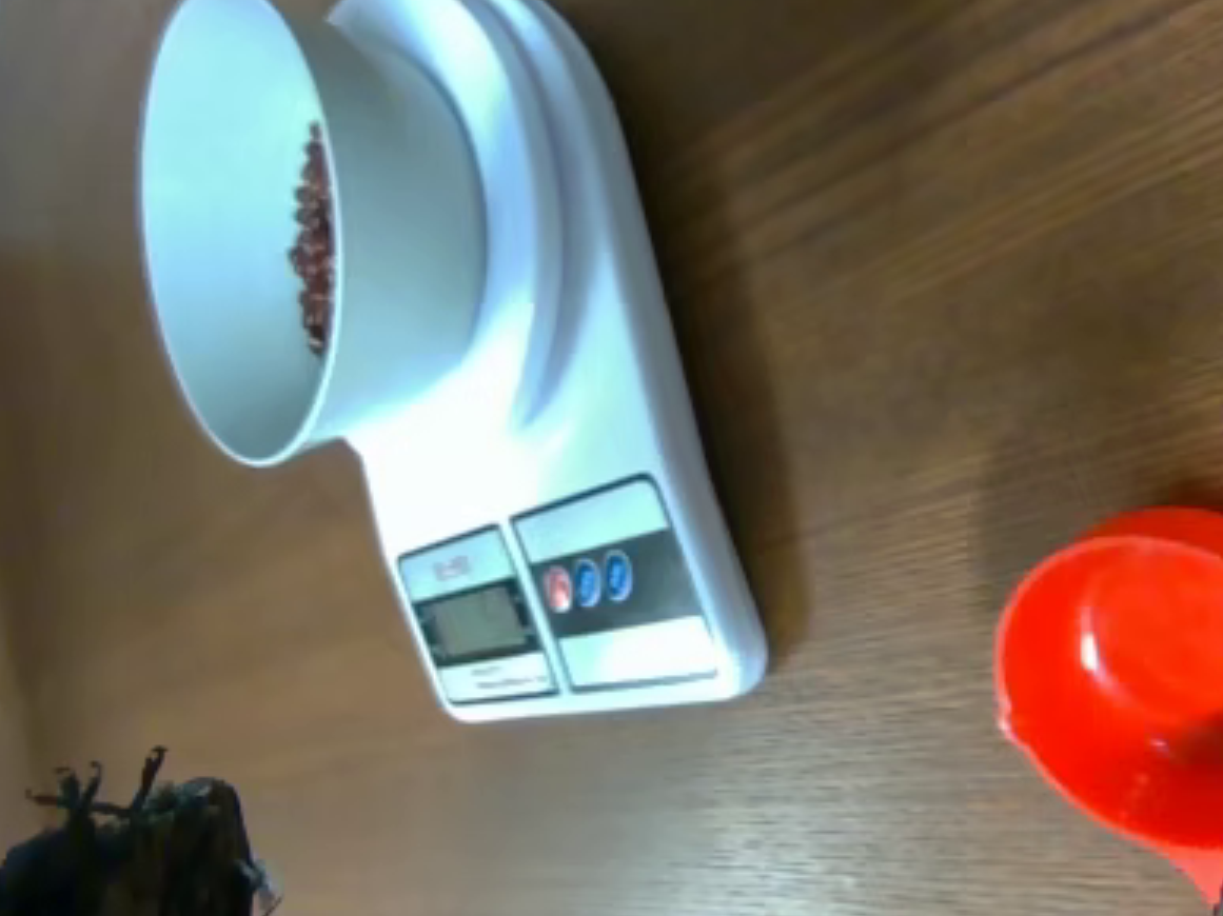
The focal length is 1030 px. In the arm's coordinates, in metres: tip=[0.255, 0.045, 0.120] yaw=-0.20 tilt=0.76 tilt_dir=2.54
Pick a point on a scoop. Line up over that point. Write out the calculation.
Scoop: at (1177, 639)
Spot straight below the gripper: (1191, 589)
Offset right in the picture ≈ -0.003 m
Offset up in the picture ≈ -0.011 m
Picture right, in the arm's axes = (cos(yaw), sin(yaw)) = (cos(-0.20), sin(-0.20)) = (0.980, -0.199)
Picture up, in the arm's axes = (-sin(yaw), cos(yaw)) = (0.199, 0.980)
Move = offset right × picture right + offset up × picture up = -0.003 × (0.980, -0.199) + (-0.011) × (0.199, 0.980) = (-0.005, -0.010) m
New position = tip + move = (0.255, 0.045) + (-0.005, -0.010) = (0.250, 0.035) m
Length of the move = √((-0.005)² + (-0.010)²) = 0.011 m
Lined up to begin with (within 0.02 m)? 0.011 < 0.02, so yes
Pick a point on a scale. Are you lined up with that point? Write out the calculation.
Scale: at (564, 566)
Spot straight below the gripper: (1191, 589)
Offset right in the picture ≈ -0.173 m
Offset up in the picture ≈ -0.026 m (measured in the arm's xy plane; from this camera angle, the point appears above the landing spot)
Picture right, in the arm's axes = (cos(yaw), sin(yaw)) = (cos(-0.20), sin(-0.20)) = (0.980, -0.199)
Picture up, in the arm's axes = (-sin(yaw), cos(yaw)) = (0.199, 0.980)
Move = offset right × picture right + offset up × picture up = -0.173 × (0.980, -0.199) + (-0.026) × (0.199, 0.980) = (-0.175, 0.009) m
New position = tip + move = (0.255, 0.045) + (-0.175, 0.009) = (0.080, 0.054) m
Length of the move = √((-0.175)² + 0.009²) = 0.175 m
Lined up (within 0.02 m)? 0.175 ≥ 0.02, so no
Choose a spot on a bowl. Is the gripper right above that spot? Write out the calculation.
Bowl: at (263, 74)
Spot straight below the gripper: (1191, 589)
Offset right in the picture ≈ -0.242 m
Offset up in the picture ≈ 0.112 m
Picture right, in the arm's axes = (cos(yaw), sin(yaw)) = (cos(-0.20), sin(-0.20)) = (0.980, -0.199)
Picture up, in the arm's axes = (-sin(yaw), cos(yaw)) = (0.199, 0.980)
Move = offset right × picture right + offset up × picture up = -0.242 × (0.980, -0.199) + 0.112 × (0.199, 0.980) = (-0.215, 0.158) m
New position = tip + move = (0.255, 0.045) + (-0.215, 0.158) = (0.040, 0.203) m
Length of the move = √((-0.215)² + 0.158²) = 0.267 m
Lined up (within 0.02 m)? 0.267 ≥ 0.02, so no
